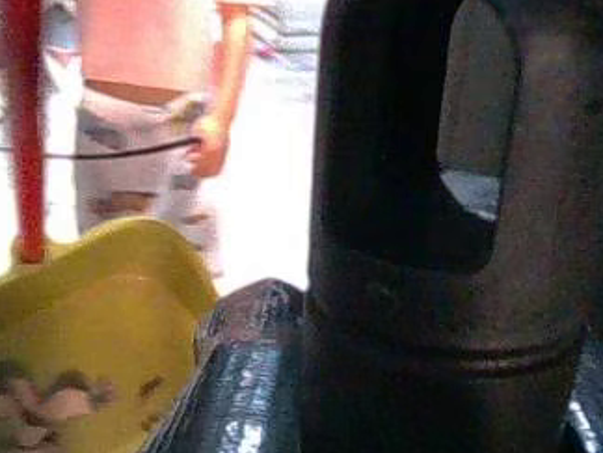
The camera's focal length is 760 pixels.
Q: I'm trying to figure out if the dustpan at 62,394 or pixel 164,444 is closer to the camera. Which? Reply in plain English.
A: pixel 164,444
Q: What's the camera's distance to pixel 421,15, in m? Reply in plain English.
A: Approximately 0.062 metres.
Q: How far from the camera would you say pixel 239,304 is, in m? Reply in plain English.
A: Somewhere near 0.082 metres.
Q: In this picture, how far from the camera is pixel 207,409, in m? Reply in plain English.
A: Maybe 0.064 metres.
Q: How far is pixel 522,440 from where the picture was taken, in m? Reply in plain English.
A: Its depth is about 0.059 metres.
